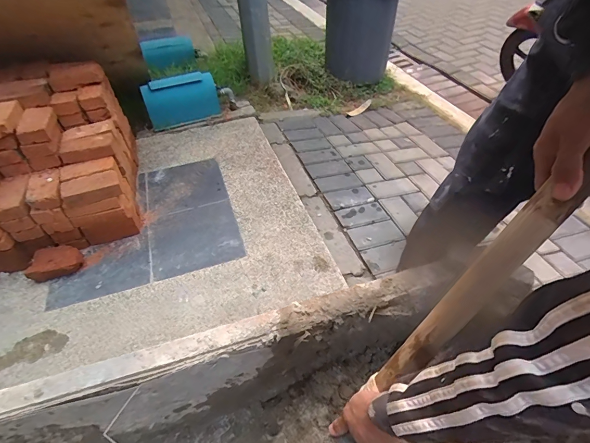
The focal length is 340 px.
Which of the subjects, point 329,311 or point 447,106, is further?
point 447,106

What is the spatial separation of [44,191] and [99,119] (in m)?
0.346

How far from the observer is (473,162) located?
570mm

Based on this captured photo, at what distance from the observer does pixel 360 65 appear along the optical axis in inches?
83.39

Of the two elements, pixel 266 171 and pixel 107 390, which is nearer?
pixel 107 390

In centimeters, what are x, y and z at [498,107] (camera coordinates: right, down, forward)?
(30.8, -17.2, 52.0)

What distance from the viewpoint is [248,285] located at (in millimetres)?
1042

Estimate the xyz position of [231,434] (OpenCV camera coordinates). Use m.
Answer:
(-0.135, 0.450, 0.729)

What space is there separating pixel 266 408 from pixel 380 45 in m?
2.087

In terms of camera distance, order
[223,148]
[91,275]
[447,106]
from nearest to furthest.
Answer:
1. [91,275]
2. [223,148]
3. [447,106]

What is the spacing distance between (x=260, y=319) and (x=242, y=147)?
3.800 feet

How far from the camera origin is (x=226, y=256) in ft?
3.695

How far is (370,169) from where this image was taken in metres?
1.488

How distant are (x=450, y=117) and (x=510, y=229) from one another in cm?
178.7

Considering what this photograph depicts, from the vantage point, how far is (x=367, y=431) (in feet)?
1.380

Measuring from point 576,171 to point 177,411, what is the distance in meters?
0.715

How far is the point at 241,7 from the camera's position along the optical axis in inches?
75.79

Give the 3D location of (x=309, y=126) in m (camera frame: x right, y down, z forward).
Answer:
(0.077, -0.490, 1.784)

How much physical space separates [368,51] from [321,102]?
0.454 m

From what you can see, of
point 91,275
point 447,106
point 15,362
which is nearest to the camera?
point 15,362

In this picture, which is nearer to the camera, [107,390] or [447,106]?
[107,390]

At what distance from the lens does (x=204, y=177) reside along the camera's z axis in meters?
1.443

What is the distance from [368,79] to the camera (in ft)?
7.000
